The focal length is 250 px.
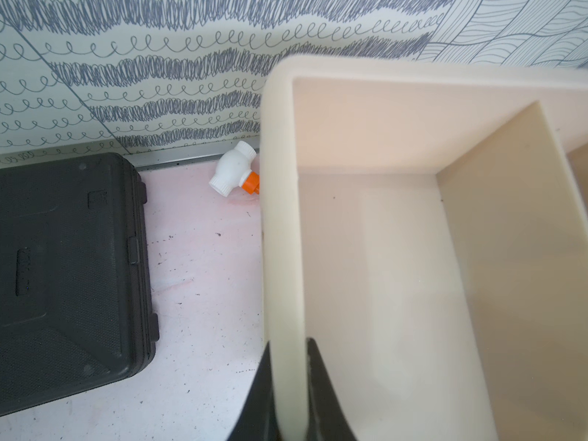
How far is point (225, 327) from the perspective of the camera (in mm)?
310

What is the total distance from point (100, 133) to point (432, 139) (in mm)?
380

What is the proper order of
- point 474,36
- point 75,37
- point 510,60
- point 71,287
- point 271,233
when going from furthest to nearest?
point 510,60, point 474,36, point 71,287, point 75,37, point 271,233

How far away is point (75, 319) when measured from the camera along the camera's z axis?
9.31 inches

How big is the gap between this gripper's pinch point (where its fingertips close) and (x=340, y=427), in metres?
0.039

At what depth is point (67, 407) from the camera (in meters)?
0.271

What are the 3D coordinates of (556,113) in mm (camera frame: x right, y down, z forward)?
(127, -49, 120)

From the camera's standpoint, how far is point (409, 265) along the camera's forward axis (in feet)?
0.562

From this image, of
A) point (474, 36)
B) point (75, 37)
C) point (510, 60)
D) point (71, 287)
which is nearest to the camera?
point (75, 37)

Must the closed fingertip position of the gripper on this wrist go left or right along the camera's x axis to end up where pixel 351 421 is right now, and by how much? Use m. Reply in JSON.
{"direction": "right", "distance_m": 0.036}

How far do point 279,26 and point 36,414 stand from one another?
460mm

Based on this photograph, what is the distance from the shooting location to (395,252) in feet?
0.562

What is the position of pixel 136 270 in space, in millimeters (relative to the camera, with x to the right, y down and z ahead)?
(-174, 52, 273)

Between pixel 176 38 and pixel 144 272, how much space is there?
234 mm

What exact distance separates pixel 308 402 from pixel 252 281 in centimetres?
26.6

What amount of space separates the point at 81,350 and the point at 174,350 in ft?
0.300

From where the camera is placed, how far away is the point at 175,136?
1.166ft

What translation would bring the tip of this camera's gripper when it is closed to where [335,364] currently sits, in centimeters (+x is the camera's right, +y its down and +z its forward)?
(2.7, 3.4, 5.8)

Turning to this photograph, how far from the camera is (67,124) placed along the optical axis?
0.289 m

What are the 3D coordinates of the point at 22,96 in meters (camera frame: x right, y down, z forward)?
(-0.279, -0.119, 0.246)

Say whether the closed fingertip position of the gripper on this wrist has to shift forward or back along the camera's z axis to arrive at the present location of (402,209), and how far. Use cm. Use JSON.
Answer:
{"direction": "forward", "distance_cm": 8.0}

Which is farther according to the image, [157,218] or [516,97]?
[157,218]

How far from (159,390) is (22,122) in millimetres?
326

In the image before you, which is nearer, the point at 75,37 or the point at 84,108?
the point at 75,37

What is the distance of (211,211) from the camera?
0.345 meters

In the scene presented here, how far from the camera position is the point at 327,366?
153 mm

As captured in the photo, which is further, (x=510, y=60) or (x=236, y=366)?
(x=510, y=60)
